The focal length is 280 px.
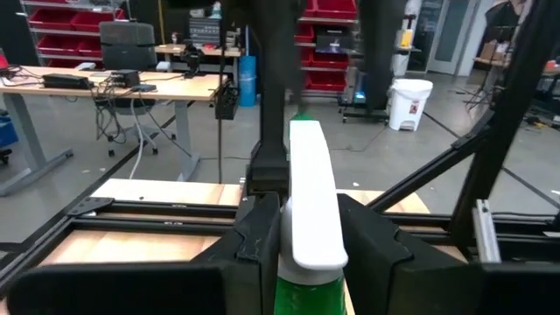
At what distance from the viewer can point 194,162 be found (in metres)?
2.474

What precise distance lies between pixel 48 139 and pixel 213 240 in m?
3.223

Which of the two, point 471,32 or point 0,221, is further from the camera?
point 471,32

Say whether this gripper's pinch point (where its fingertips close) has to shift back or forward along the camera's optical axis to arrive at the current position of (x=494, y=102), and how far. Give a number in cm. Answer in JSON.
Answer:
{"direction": "forward", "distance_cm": 30.9}

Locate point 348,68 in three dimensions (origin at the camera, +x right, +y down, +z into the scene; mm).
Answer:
(929, -1281, 3961)

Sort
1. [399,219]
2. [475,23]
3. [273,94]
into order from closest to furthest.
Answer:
[273,94], [399,219], [475,23]

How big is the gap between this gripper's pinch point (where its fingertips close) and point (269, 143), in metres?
0.353

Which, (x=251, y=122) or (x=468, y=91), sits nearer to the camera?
(x=251, y=122)

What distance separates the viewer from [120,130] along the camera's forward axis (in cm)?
269.1

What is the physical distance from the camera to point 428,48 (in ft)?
17.073

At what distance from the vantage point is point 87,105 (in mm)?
3768

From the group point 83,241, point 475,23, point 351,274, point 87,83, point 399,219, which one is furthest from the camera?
point 475,23

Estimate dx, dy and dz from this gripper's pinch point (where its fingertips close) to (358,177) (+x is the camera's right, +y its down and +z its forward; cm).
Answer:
(67.3, 13.5, 243.9)

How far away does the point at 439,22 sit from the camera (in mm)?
5058

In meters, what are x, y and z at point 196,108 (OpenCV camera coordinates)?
(-1.200, -0.727, 3.951)

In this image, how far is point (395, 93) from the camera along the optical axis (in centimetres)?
354.3

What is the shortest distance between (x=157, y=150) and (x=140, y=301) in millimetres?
2910

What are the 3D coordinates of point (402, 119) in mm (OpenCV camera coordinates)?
(1545, -521, 3618)

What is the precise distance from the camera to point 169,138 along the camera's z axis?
2836 mm

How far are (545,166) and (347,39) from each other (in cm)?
270.7

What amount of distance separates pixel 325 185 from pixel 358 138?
342.0 centimetres

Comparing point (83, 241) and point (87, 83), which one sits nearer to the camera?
point (83, 241)

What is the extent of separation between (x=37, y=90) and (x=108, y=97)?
39.4 centimetres

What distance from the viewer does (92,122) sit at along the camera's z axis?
3.240m

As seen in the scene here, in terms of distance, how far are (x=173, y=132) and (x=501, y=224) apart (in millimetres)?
2939

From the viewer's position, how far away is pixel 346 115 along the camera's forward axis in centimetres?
388.0

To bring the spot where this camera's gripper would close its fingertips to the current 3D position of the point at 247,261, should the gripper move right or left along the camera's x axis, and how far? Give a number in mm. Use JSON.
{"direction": "left", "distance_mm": 18}
